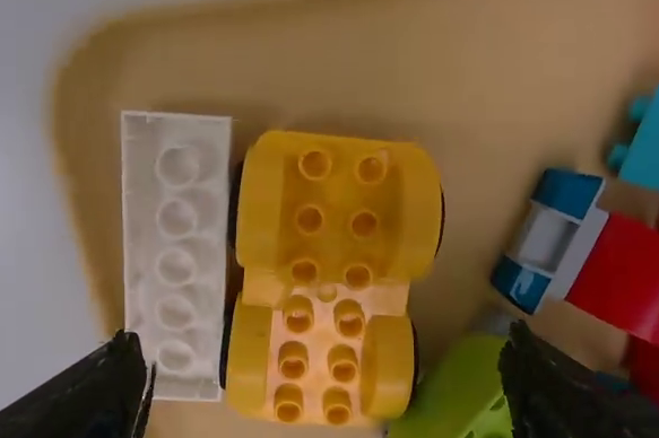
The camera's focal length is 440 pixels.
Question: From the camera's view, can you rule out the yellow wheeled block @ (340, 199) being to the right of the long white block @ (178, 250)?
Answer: no

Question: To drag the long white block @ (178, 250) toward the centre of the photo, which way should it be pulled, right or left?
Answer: right

